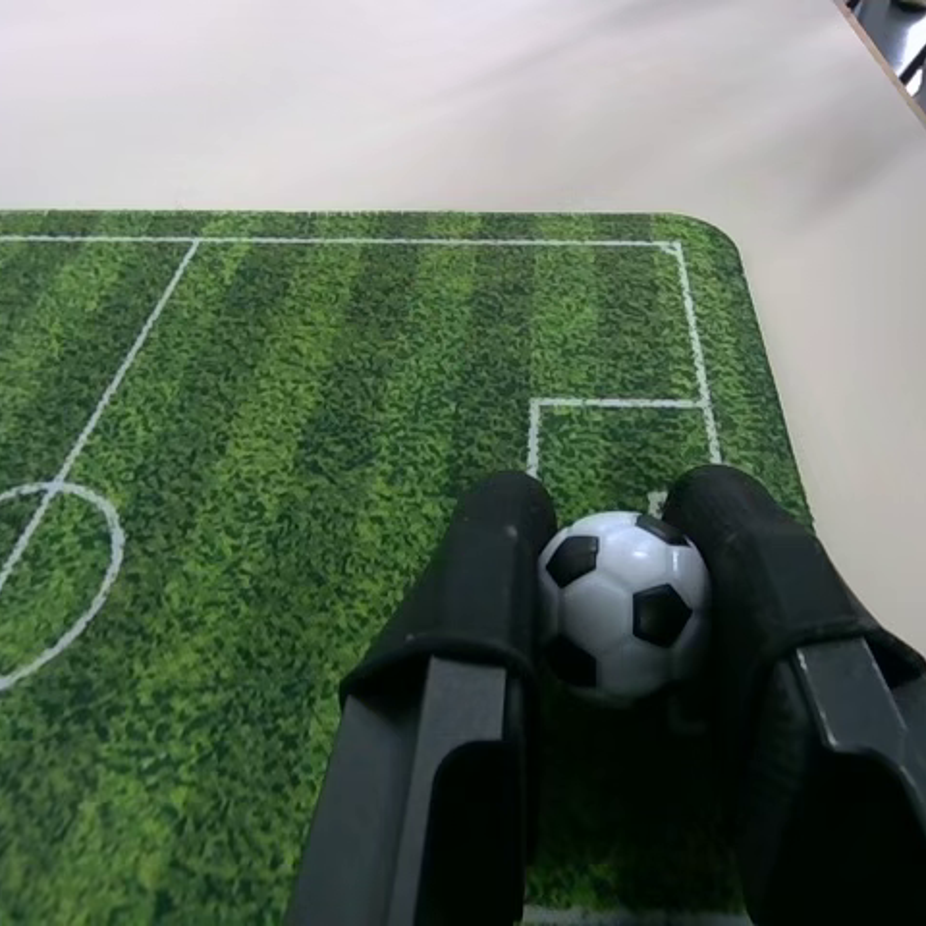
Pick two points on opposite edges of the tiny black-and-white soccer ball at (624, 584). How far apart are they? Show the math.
Physical span ≈ 2.1 cm
Opposite edges: (620, 511), (631, 701)
Apparent span = √((631 - 620)² + (701 - 511)²) = 190 px
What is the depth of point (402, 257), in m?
0.164
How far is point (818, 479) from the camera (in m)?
0.120
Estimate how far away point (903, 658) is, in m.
0.064
